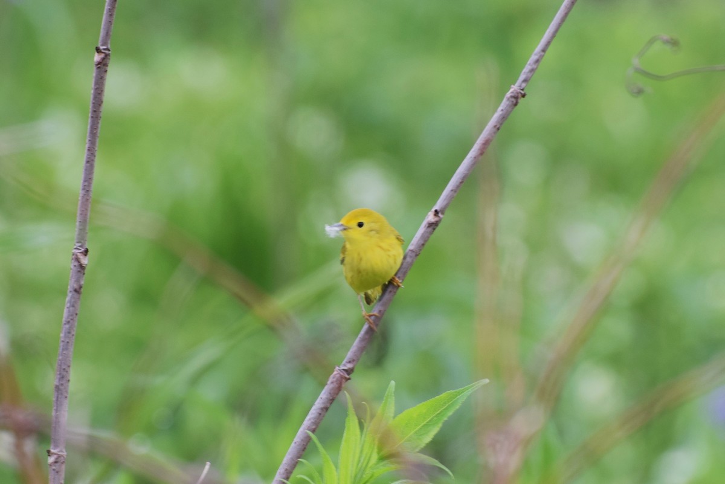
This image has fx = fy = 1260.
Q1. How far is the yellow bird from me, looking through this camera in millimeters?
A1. 1020 mm, roughly.

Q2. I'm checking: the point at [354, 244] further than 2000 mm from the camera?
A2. no

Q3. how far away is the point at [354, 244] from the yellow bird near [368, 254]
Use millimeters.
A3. It comes to 39 mm.

